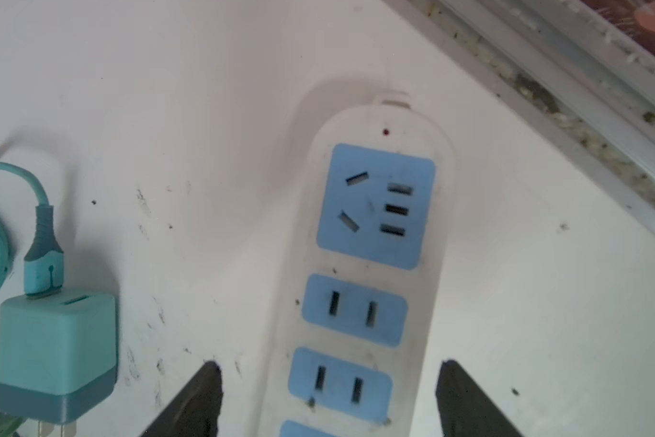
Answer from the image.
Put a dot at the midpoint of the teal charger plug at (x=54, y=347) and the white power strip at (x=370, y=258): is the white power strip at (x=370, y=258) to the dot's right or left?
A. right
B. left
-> A. right
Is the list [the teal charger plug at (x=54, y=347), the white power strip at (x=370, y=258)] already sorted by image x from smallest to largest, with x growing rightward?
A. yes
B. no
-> A. yes
